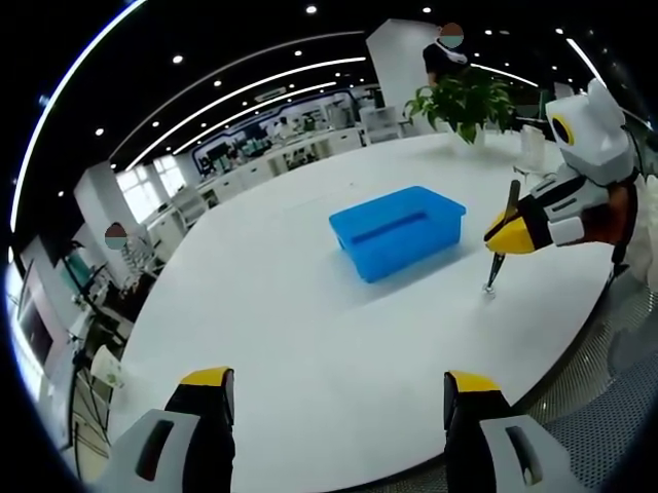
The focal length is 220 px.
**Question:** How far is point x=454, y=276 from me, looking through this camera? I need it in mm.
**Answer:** Approx. 236 mm.

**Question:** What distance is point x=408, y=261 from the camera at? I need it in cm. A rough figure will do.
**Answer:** Approx. 27 cm.

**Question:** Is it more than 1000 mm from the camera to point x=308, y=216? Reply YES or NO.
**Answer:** NO.

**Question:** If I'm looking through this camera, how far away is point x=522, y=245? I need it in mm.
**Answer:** Approx. 133 mm.

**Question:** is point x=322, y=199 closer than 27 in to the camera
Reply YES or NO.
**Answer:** YES.

